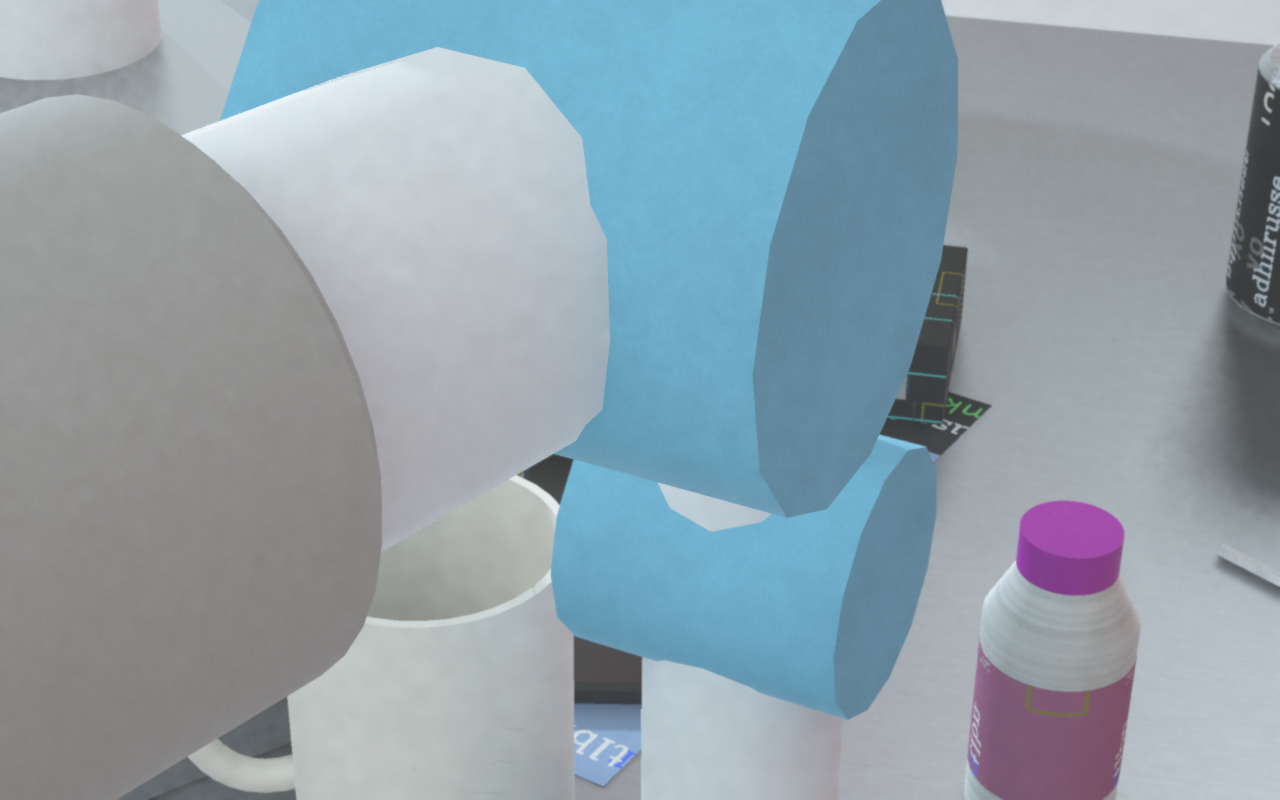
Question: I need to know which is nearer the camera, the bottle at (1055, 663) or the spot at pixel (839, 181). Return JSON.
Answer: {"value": "spot at pixel (839, 181)"}

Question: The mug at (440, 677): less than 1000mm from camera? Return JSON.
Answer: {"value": true}

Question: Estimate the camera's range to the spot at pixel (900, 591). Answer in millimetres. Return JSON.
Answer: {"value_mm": 570}

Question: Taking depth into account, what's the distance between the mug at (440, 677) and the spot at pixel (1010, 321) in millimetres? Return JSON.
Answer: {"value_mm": 434}

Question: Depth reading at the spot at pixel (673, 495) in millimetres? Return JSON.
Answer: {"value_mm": 542}

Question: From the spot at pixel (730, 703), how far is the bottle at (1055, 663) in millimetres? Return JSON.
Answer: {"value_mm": 148}

